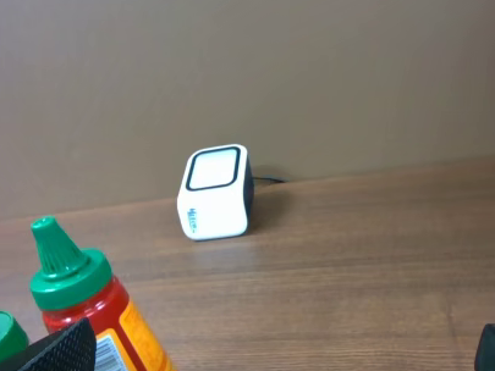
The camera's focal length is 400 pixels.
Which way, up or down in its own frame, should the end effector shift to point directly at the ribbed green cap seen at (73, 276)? down
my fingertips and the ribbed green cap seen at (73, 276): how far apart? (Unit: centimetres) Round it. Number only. 16
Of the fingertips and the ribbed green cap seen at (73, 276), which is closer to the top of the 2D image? the ribbed green cap seen at (73, 276)
